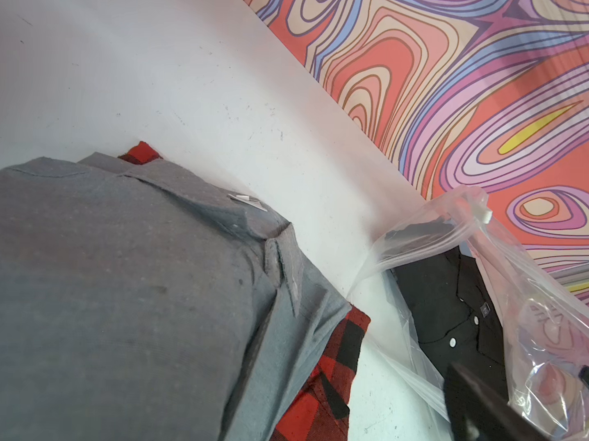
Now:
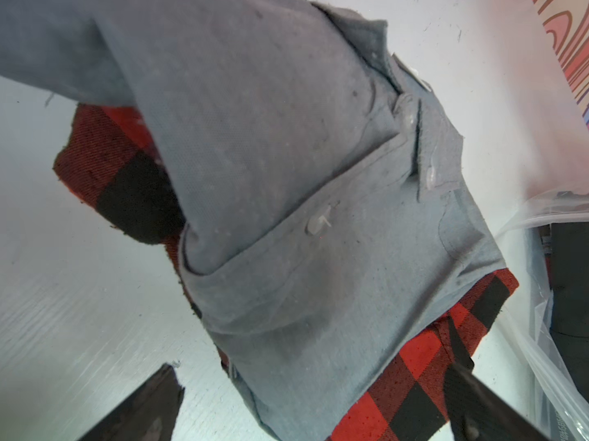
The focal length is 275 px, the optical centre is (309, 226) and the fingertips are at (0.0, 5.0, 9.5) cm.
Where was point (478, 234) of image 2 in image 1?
[322, 290]
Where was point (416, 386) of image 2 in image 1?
out of view
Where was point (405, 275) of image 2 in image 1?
[269, 355]
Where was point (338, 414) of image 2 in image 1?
out of view
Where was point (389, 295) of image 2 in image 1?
[258, 380]
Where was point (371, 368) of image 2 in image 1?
out of view
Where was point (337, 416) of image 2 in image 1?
out of view
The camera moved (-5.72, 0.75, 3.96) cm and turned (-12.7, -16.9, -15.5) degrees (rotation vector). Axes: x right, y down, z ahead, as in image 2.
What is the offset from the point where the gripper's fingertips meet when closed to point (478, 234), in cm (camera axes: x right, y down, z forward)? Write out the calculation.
Same point in image 1: (322, 290)
Lens distortion: small
With the camera's turn undone = (322, 290) rotated by (12.7, 16.9, 15.5) degrees = (394, 242)
Shift in x = 394 - 478 = -84 px
Pixels from centre = 394 - 309 = 85 px
Depth = (focal length · move right - pixels from centre · move ahead) / shift = (275 · (-5.72) - 85 · 3.96) / (-84) = (-1573 - 336.6) / (-84) = -1909.6 / (-84) = 22.7 cm
Right of the camera = (x - centre x) · depth / focal length = (478 - 309) · 22.7 / 275 = 14.0 cm
Down from the camera = (y - centre y) · depth / focal length = (234 - 226) · 22.7 / 275 = 0.7 cm
Offset = (right, down, depth) - fingertips = (14.0, 0.7, 22.7) - (0.0, 5.0, 9.5) = (14.0, -4.3, 13.2) cm
Between the fingers? no
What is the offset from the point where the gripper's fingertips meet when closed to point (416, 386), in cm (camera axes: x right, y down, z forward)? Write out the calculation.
Same point in image 1: out of view, so can't triangulate
Depth by eye ≈ 20.7 cm
Right of the camera ≈ 8.0 cm
Down from the camera ≈ 11.3 cm
Offset = (right, down, depth) - fingertips = (8.0, 11.3, 20.7) - (0.0, 5.0, 9.5) = (8.0, 6.3, 11.2) cm
Between the fingers? no
